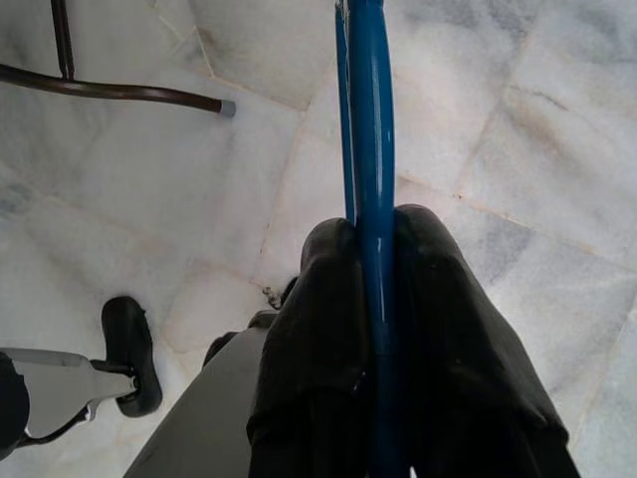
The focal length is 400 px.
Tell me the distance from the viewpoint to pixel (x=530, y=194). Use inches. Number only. 24.9
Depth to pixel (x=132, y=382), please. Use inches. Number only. 23.5
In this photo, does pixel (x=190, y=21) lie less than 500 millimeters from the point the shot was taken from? nope
